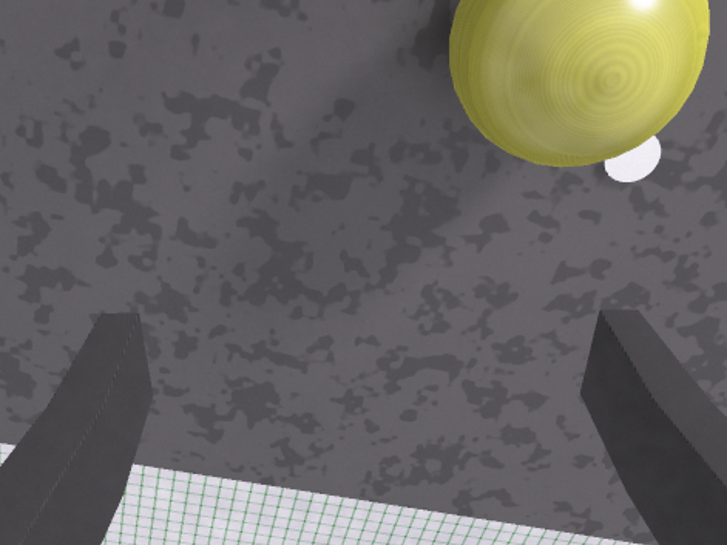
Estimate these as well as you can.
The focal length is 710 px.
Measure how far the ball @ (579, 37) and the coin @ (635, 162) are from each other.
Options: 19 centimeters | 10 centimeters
10 centimeters
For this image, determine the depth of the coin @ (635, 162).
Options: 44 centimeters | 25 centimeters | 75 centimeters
25 centimeters
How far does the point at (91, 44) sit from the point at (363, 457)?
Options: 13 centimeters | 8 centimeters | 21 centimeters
21 centimeters
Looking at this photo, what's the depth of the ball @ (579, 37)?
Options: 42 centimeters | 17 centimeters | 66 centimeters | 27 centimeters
17 centimeters
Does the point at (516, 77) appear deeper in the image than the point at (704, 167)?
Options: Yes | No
No
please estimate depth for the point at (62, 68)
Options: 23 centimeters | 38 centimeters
23 centimeters
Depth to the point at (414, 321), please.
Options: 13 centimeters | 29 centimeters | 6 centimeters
29 centimeters
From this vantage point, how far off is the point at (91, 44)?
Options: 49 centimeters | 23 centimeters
23 centimeters
